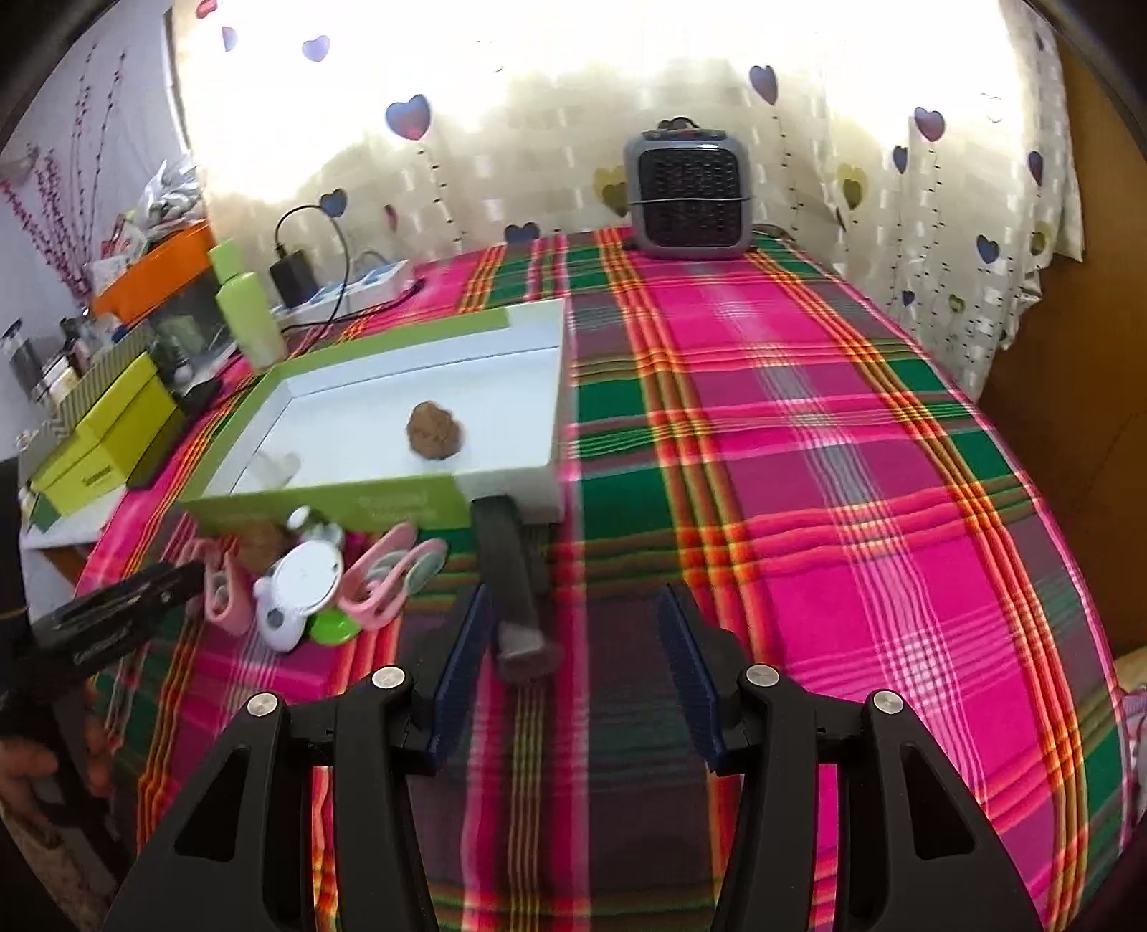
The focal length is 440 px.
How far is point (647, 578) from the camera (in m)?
0.160
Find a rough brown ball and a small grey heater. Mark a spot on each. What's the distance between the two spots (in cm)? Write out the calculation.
Rough brown ball: pixel (431, 429), depth ~ 20.8 cm
Small grey heater: pixel (687, 176), depth ~ 31.6 cm
Gap across the image ~ 30.0 cm
Depth gap = 31.6 - 20.8 = 10.8 cm
Straight-line distance = sqrt(gap across the image**2 + depth gap**2) = sqrt(30.0**2 + 10.8**2) = 31.9 cm
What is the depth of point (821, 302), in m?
0.293
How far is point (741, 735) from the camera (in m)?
0.065
